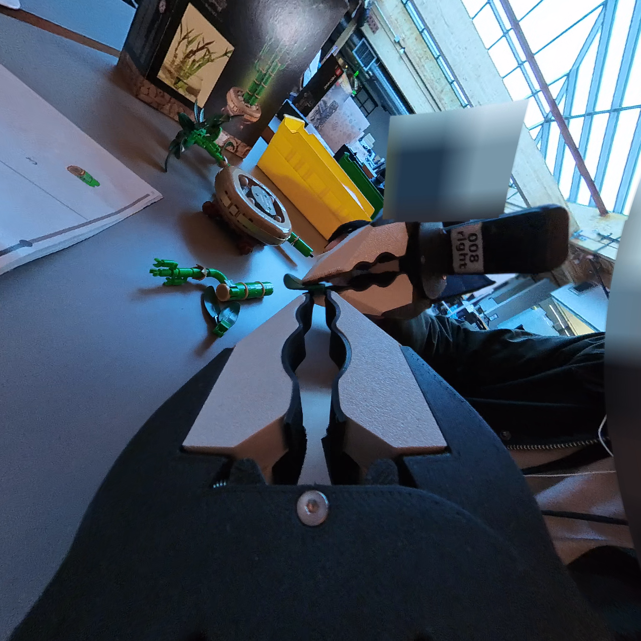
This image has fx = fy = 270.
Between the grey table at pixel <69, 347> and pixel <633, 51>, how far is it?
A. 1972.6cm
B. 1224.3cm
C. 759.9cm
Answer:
C. 759.9cm
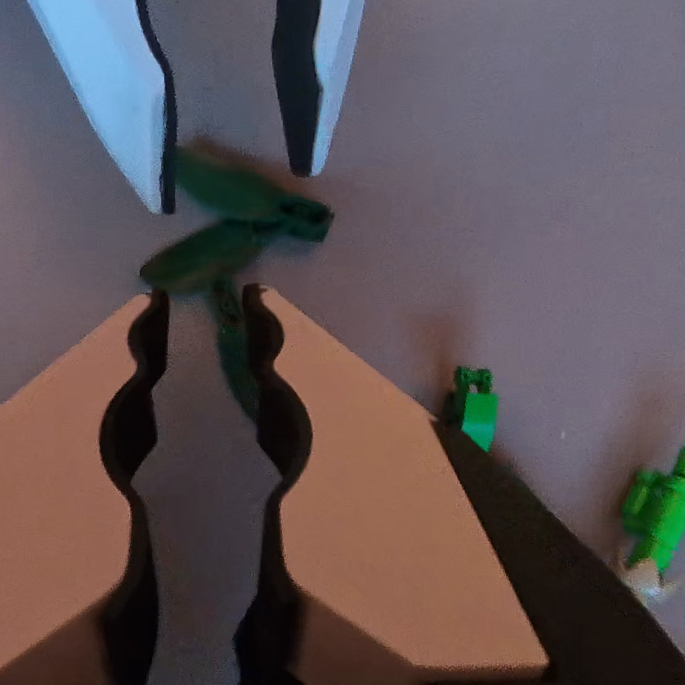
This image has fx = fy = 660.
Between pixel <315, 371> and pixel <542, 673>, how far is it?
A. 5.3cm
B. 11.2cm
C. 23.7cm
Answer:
A. 5.3cm
